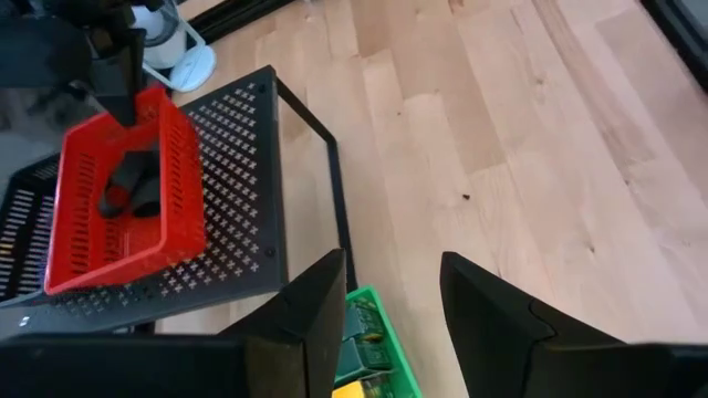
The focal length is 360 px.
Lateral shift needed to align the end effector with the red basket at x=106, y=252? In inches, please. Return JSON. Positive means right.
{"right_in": -8}

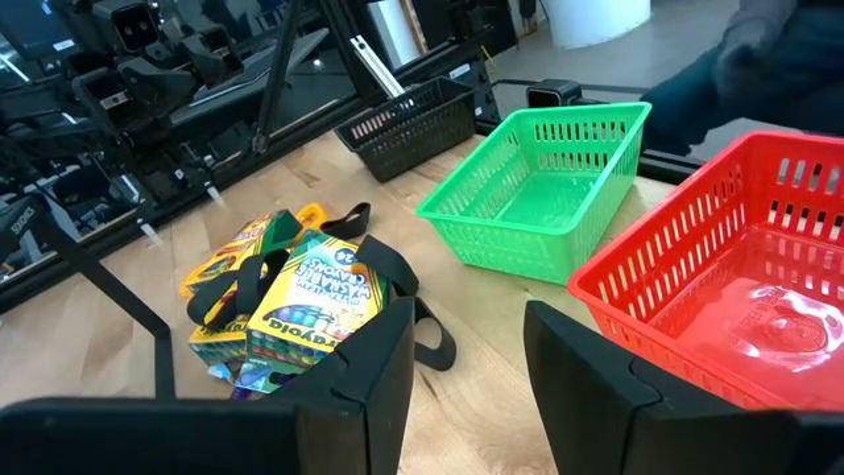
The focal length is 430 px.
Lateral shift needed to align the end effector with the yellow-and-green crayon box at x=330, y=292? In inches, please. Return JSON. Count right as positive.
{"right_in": -3}

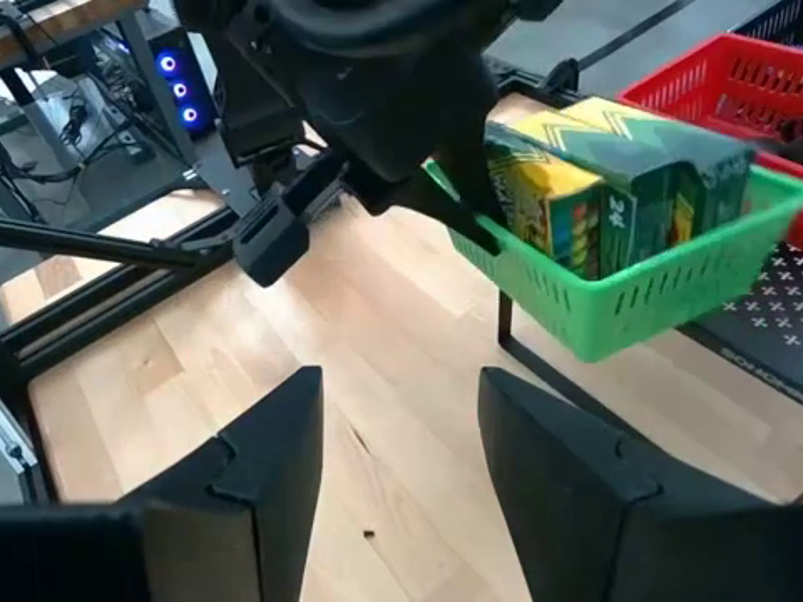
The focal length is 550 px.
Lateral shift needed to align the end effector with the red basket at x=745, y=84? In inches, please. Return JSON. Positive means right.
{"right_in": 10}

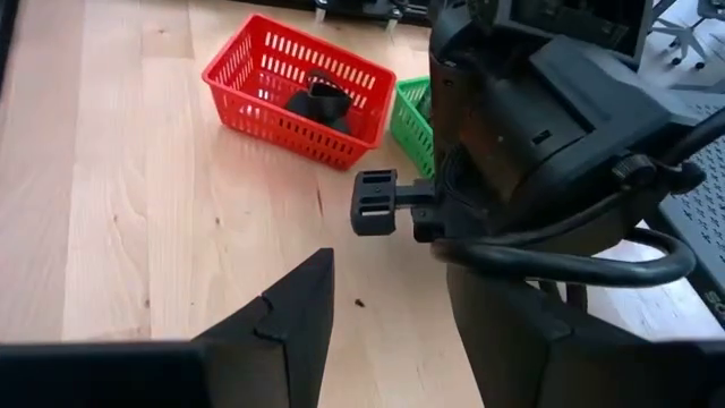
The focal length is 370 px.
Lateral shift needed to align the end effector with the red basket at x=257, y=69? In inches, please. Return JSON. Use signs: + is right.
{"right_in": -5}

